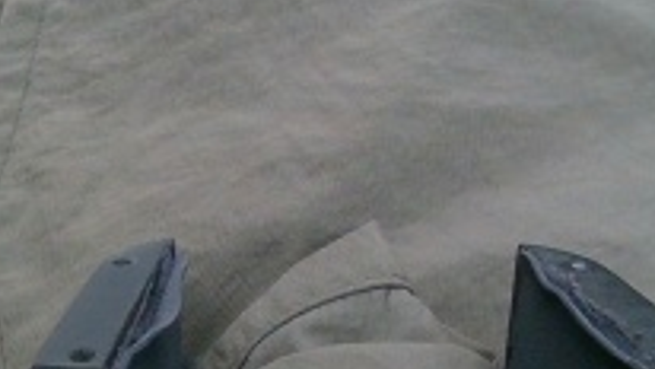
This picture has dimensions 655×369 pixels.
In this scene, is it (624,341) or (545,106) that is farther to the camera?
(545,106)

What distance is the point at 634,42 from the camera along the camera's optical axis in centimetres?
15.6

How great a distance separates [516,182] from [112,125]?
0.238 feet

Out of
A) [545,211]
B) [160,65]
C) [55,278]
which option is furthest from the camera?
[160,65]

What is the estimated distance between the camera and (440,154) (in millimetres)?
126

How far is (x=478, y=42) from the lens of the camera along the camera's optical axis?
0.158 m

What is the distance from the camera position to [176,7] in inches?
6.21

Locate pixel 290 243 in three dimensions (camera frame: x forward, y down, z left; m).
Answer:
(0.107, 0.009, 0.006)

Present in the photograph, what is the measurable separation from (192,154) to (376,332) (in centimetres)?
4.7

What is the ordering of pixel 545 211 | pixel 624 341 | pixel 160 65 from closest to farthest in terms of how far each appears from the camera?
pixel 624 341 → pixel 545 211 → pixel 160 65

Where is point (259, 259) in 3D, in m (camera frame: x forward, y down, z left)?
(0.104, 0.011, 0.010)

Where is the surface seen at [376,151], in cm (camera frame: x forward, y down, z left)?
(12.3, -0.6, -0.8)

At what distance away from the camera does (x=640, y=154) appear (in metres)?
0.132

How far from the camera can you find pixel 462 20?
0.162 metres

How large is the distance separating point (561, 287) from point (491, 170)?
0.046 meters

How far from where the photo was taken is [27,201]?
0.106 meters

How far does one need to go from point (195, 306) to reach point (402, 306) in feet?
0.098

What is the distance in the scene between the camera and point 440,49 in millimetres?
154

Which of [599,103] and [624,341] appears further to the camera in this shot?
[599,103]

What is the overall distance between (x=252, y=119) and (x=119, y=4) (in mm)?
52

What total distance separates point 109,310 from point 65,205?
0.040 m

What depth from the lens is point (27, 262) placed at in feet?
0.324
